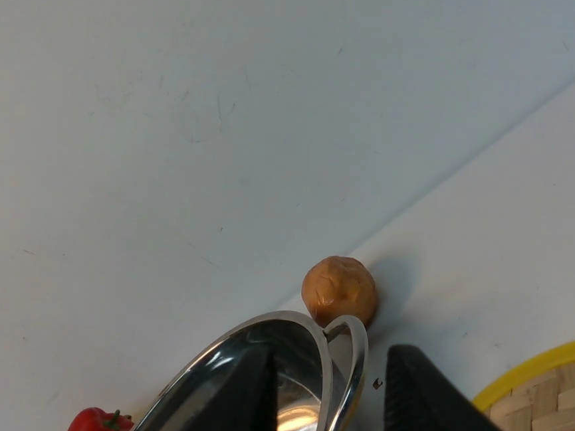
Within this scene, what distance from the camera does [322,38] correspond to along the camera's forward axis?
0.54 m

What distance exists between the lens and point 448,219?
1.800 ft

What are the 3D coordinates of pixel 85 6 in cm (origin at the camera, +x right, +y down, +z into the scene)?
(-17.4, -18.1, 53.7)

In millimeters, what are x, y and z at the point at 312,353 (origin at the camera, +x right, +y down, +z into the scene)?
(18, 103, 445)

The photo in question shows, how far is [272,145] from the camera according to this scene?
59.8cm

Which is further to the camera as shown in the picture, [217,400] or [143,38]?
[143,38]

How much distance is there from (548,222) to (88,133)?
425 mm

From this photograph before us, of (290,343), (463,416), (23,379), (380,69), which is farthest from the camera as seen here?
(23,379)

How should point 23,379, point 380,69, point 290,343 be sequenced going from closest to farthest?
1. point 290,343
2. point 380,69
3. point 23,379

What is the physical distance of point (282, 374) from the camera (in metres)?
0.50

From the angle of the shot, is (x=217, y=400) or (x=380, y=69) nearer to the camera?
(x=217, y=400)

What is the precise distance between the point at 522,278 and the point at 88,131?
41.9 centimetres

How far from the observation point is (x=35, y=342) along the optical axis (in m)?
0.73

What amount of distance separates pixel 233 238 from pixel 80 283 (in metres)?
0.18

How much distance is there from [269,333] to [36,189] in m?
0.31

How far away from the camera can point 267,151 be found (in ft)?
1.97

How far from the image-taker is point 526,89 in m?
0.56

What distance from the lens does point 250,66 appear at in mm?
558

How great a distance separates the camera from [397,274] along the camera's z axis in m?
0.55

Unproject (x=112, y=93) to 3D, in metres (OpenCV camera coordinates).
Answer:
(-0.163, -0.114, 0.577)

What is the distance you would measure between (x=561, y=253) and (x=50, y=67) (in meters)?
0.46

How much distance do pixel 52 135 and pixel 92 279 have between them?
6.78 inches
